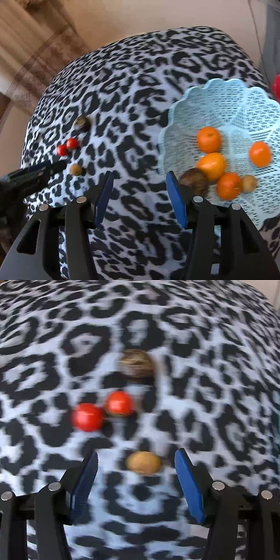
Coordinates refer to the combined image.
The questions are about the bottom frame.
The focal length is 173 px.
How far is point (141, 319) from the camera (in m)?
0.221
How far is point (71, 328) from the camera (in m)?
0.206
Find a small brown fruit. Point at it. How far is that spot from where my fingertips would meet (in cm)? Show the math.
Where the fingertips would meet: at (135, 453), depth ≈ 13.1 cm
Small brown fruit: at (144, 462), depth ≈ 15.5 cm
Ahead = object depth − fingertip depth = 15.5 − 13.1 = 2.4 cm
Right of the fingertips ≈ 0.7 cm
Down from the fingertips ≈ 1.5 cm
Distance = √(ahead² + right² + down²) = √(2.4² + 0.7² + 1.5²) = 2.9 cm
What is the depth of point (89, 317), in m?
0.213
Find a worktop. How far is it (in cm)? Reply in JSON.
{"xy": [110, 321], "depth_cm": 21.5}
